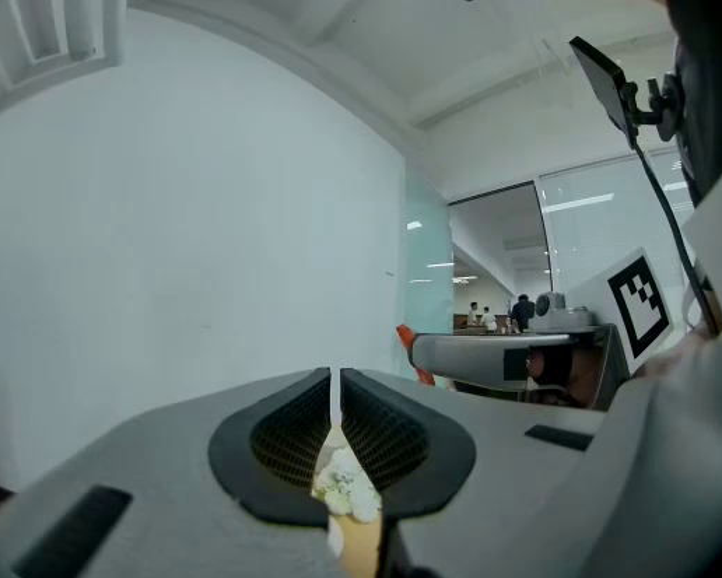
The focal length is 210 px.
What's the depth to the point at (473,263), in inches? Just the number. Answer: 131
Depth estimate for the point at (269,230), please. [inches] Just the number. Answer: 32
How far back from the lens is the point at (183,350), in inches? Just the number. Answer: 23
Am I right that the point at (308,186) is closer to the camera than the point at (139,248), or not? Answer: no
